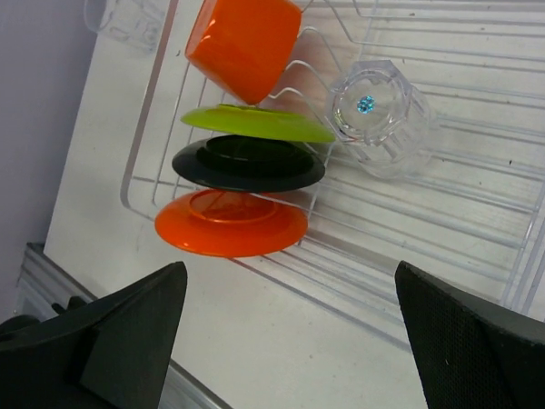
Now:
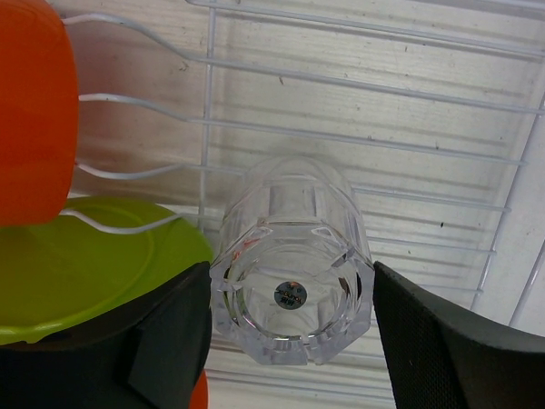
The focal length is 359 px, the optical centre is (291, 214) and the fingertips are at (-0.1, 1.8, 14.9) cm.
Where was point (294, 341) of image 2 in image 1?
[363, 132]
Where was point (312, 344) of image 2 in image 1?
[371, 133]
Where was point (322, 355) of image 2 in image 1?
[375, 138]
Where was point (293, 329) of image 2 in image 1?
[363, 126]
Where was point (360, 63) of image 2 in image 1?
[455, 49]
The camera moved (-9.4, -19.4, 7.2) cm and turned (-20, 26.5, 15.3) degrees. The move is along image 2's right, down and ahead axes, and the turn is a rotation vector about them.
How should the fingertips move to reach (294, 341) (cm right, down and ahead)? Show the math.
In image 1: (363, 132)
Lens distortion: small
With the camera's turn undone = (363, 132) rotated by (20, -26.5, -15.3) degrees = (142, -20)
Parallax in y = -20 - 341 = -361 px
Pixels from centre = -20 - 214 = -234 px
Depth = (focal length * move down - pixels from centre * move ahead) / parallax = (359 * (-19.4) - (-234) * 7.2) / (-361) = (-6964.6 - (-1684.8)) / (-361) = -5279.8 / (-361) = 14.6 cm
Right of the camera = (x - centre x) * depth / focal length = (294 - 291) * 14.6 / 359 = 0.1 cm
Down from the camera = (y - centre y) * depth / focal length = (341 - 214) * 14.6 / 359 = 5.2 cm
From the fingertips = (right, down, depth) - fingertips = (0.1, 5.2, 14.6) - (-0.1, 1.8, 14.9) = (0.2, 3.4, -0.3) cm
Between the fingers? no
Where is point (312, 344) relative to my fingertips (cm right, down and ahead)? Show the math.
In image 1: (371, 133)
Lens distortion: small
With the camera's turn undone = (371, 133) rotated by (20, -26.5, -15.3) degrees = (152, -19)
Parallax in y = -19 - 344 = -363 px
Pixels from centre = -19 - 214 = -233 px
Depth = (focal length * move down - pixels from centre * move ahead) / parallax = (359 * (-19.4) - (-233) * 7.2) / (-363) = (-6964.6 - (-1677.6)) / (-363) = -5287 / (-363) = 14.6 cm
Right of the camera = (x - centre x) * depth / focal length = (312 - 291) * 14.6 / 359 = 0.9 cm
Down from the camera = (y - centre y) * depth / focal length = (344 - 214) * 14.6 / 359 = 5.3 cm
From the fingertips = (right, down, depth) - fingertips = (0.9, 5.3, 14.6) - (-0.1, 1.8, 14.9) = (1.0, 3.5, -0.3) cm
Between the fingers? no
